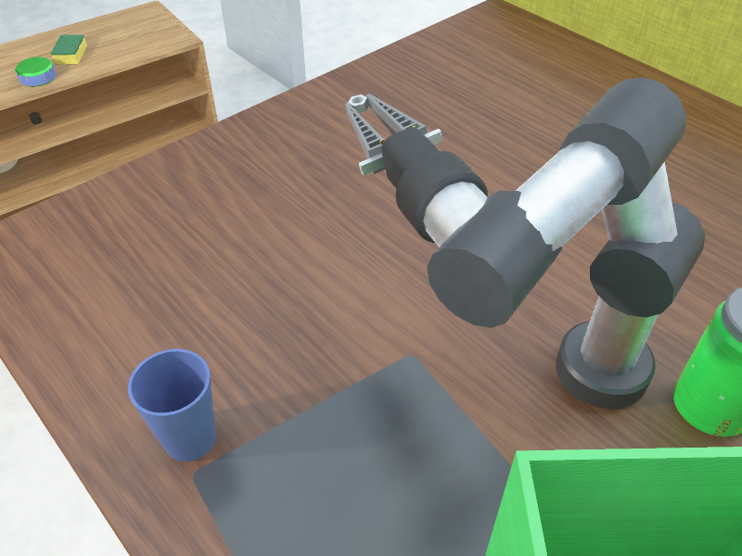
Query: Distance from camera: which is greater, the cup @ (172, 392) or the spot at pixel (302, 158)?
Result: The spot at pixel (302, 158).
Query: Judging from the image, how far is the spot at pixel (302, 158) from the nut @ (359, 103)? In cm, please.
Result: 31.4cm.
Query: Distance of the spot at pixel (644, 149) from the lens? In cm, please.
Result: 54.2cm.
